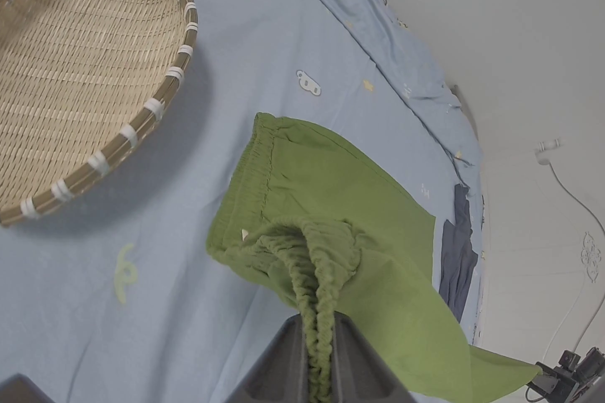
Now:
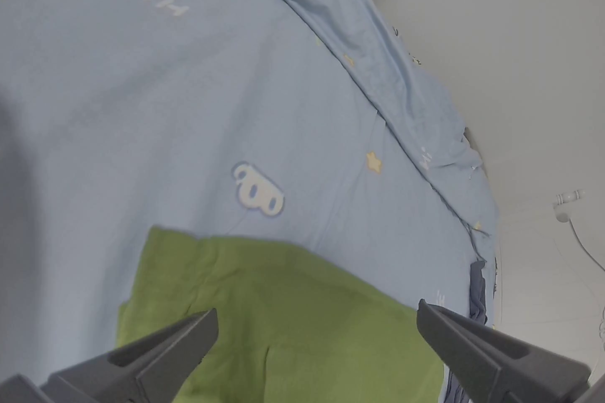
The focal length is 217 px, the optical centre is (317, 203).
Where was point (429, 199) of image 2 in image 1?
[411, 121]
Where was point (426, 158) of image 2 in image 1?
[407, 91]
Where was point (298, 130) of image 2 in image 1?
[323, 60]
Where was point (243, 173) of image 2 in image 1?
[300, 74]
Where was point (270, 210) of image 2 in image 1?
[315, 92]
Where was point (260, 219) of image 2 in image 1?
[311, 95]
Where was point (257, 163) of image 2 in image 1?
[306, 71]
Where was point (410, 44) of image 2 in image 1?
[401, 11]
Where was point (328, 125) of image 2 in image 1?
[339, 60]
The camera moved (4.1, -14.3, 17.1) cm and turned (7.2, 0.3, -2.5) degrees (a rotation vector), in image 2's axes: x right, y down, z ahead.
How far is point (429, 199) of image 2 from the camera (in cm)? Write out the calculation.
Match in image 1: (411, 121)
Lens distortion: too large to triangulate
Estimated depth ≈ 42.8 cm
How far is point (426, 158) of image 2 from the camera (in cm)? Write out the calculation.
Match in image 1: (407, 91)
Lens distortion: too large to triangulate
Estimated depth ≈ 41.1 cm
